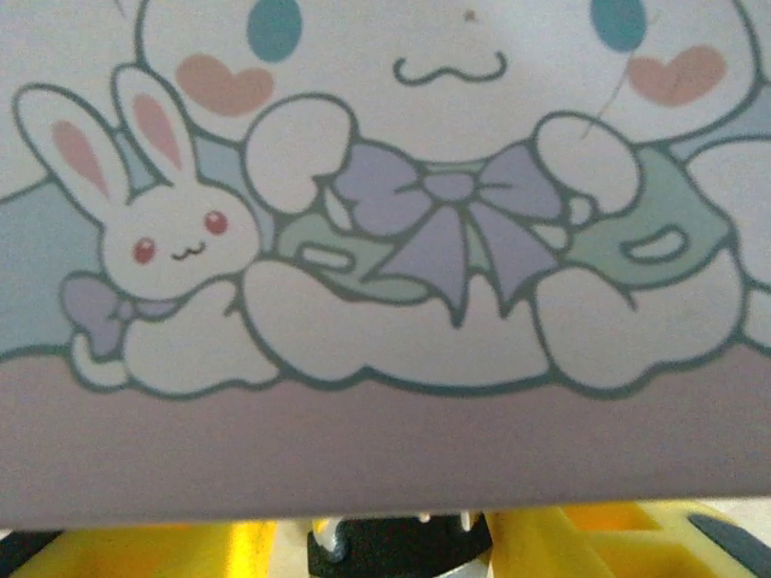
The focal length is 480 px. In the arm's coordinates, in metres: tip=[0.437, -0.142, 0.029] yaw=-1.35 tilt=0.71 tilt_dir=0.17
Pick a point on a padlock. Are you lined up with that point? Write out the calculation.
Padlock: at (398, 553)
Spot straight below the gripper: (381, 465)
Offset right in the image ≈ 0.002 m
Offset up in the image ≈ -0.014 m
Image right, in the arm's axes = (cos(yaw), sin(yaw)) = (cos(-1.35), sin(-1.35)) = (0.219, -0.976)
Image up, in the arm's axes = (-sin(yaw), cos(yaw)) = (0.976, 0.219)
Move = offset right × image right + offset up × image up = 0.002 × (0.219, -0.976) + (-0.014) × (0.976, 0.219) = (-0.013, -0.005) m
Target = tip + move = (0.437, -0.142) + (-0.013, -0.005) = (0.424, -0.147) m
Distance to move = √((-0.013)² + (-0.005)²) = 0.014 m
Lined up (within 0.02 m)? 0.014 < 0.02, so yes
